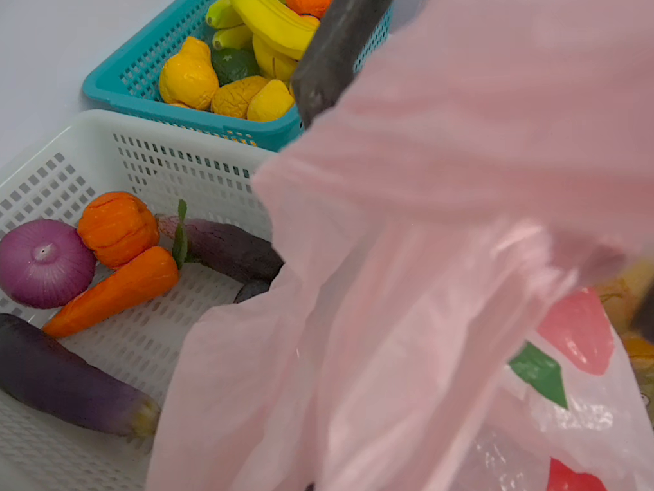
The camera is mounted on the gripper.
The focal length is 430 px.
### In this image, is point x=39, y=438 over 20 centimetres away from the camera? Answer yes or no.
Yes.

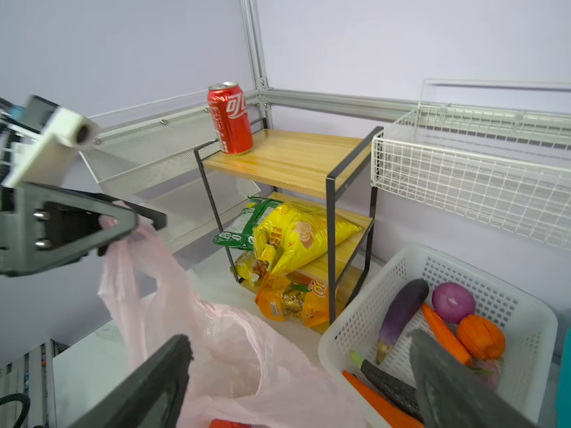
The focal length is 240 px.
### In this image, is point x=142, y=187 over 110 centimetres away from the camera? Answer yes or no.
No.

